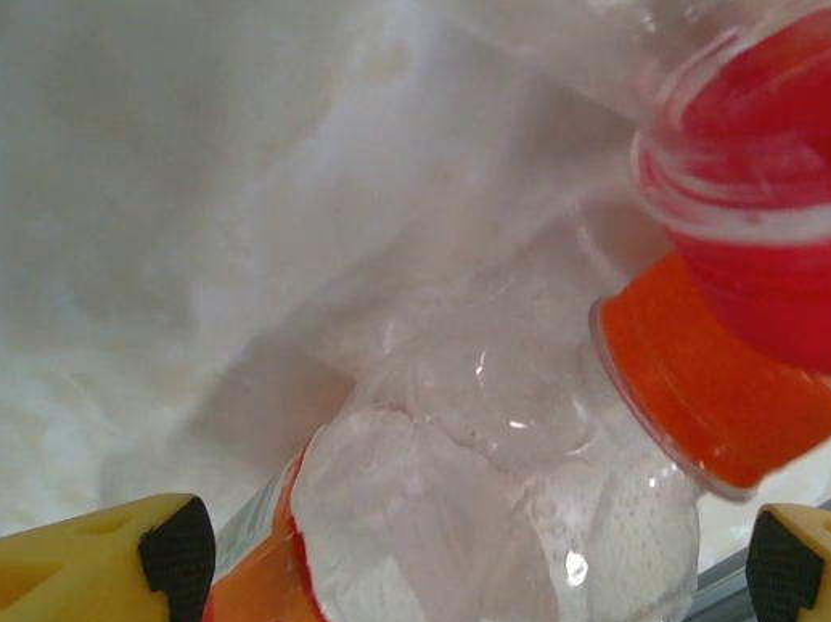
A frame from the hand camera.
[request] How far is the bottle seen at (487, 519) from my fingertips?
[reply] 0.6 cm
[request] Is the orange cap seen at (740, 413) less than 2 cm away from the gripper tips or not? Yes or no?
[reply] No
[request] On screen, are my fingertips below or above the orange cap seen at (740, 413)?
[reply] Below
